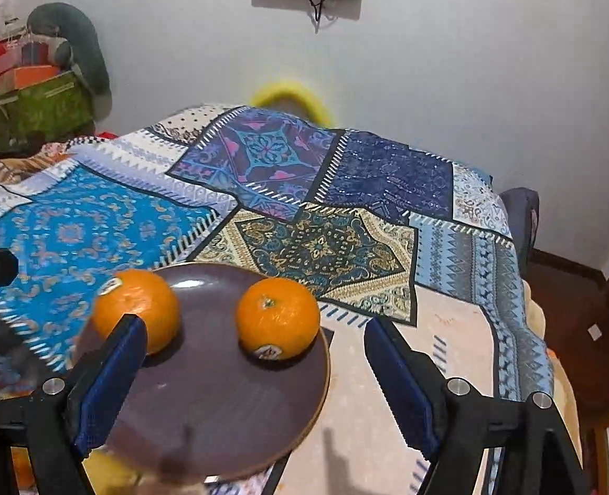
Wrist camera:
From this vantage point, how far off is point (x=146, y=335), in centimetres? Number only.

10.4

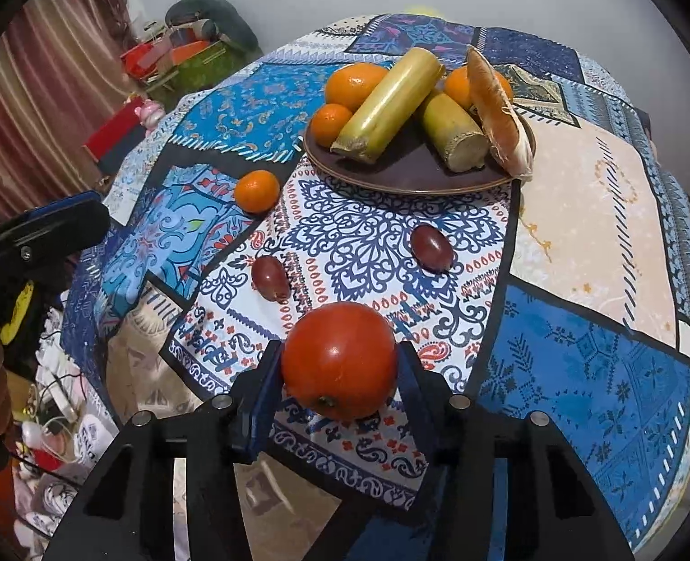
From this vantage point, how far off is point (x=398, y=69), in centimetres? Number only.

15.9

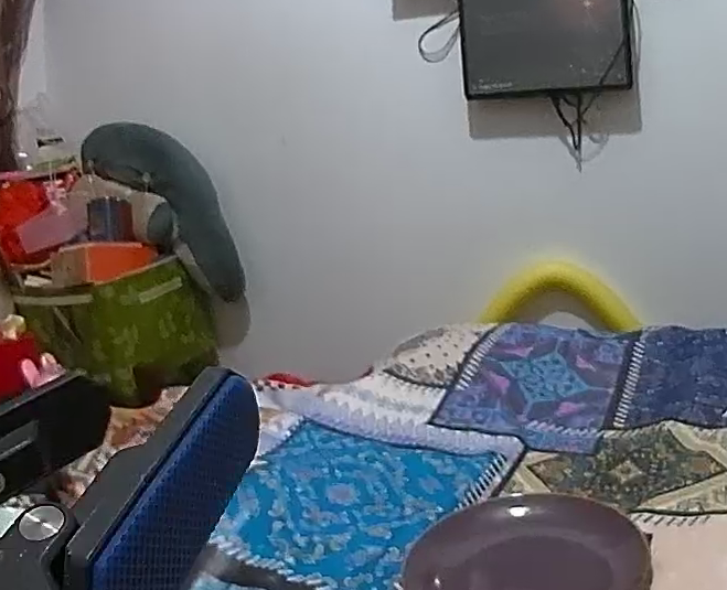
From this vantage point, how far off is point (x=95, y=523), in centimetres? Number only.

9.0

